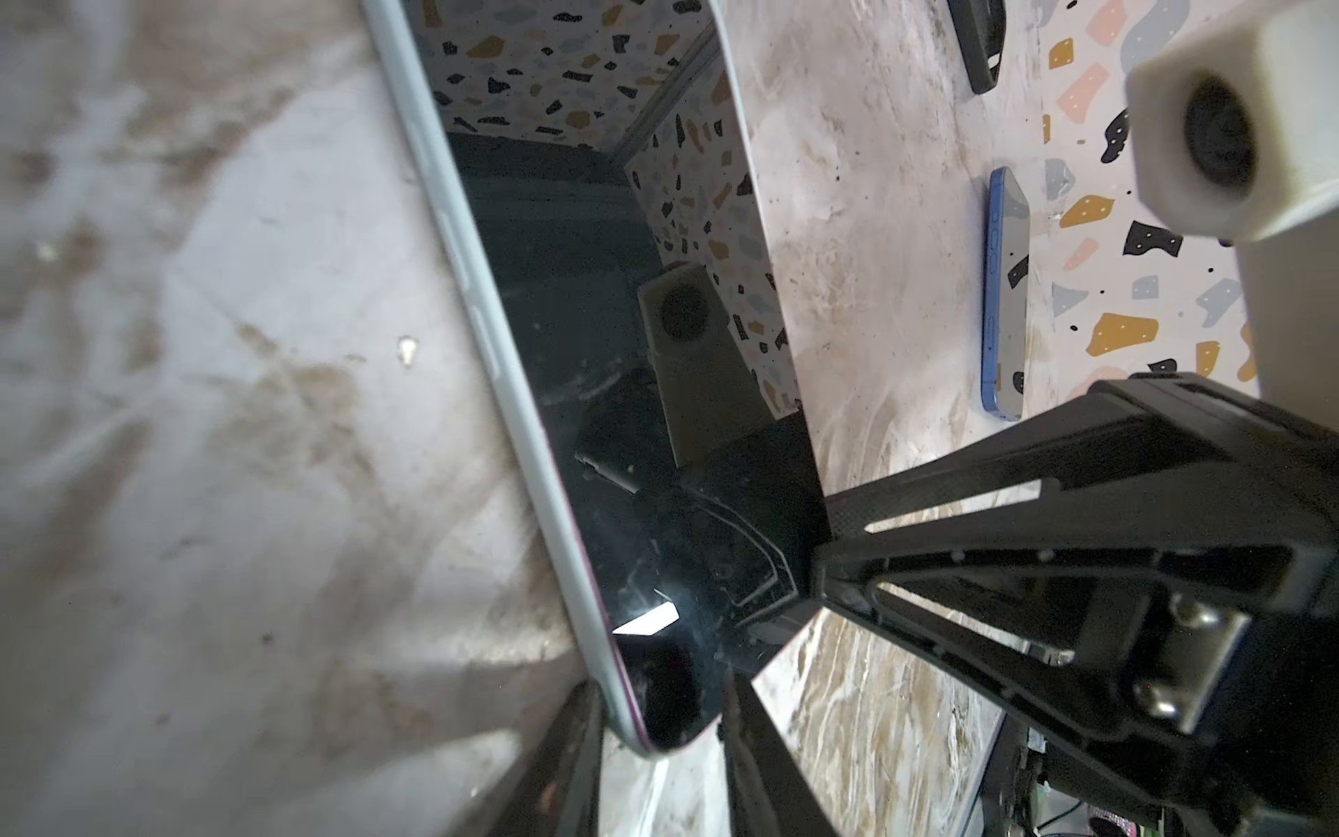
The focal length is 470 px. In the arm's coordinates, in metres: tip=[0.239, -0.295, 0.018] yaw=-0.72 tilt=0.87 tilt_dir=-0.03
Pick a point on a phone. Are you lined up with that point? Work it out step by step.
Phone: pixel (1011, 224)
Spot straight below the gripper: (648, 707)
Error right in the picture ≈ 0.304 m
Error up in the picture ≈ 0.189 m
Picture right, in the arm's axes = (cos(yaw), sin(yaw)) = (cos(-0.72), sin(-0.72)) = (0.752, -0.659)
Picture up, in the arm's axes = (-sin(yaw), cos(yaw)) = (0.659, 0.752)
Move = error right * picture right + error up * picture up = 0.304 * (0.752, -0.659) + 0.189 * (0.659, 0.752) = (0.353, -0.058) m
New position = tip + move = (0.239, -0.295) + (0.353, -0.058) = (0.592, -0.353) m
Distance to move = sqrt(0.353^2 + (-0.058)^2) = 0.358 m
Lined up (within 0.02 m)? 0.358 >= 0.02, so no
